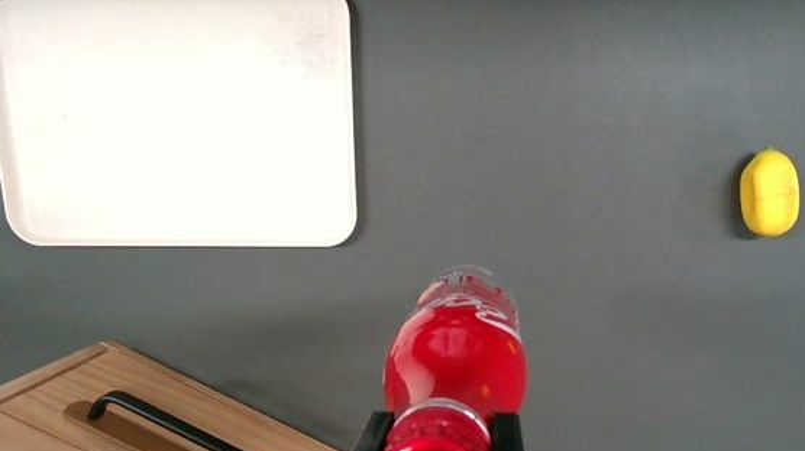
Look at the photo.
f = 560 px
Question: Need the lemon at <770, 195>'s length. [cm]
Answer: Best guess, 8.7 cm.

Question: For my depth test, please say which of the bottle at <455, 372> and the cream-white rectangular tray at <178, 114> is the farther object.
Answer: That would be the cream-white rectangular tray.

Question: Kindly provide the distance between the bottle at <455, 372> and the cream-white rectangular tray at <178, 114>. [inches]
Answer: ~21.2 in

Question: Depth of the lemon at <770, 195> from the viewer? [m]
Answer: Roughly 0.538 m from the viewpoint.

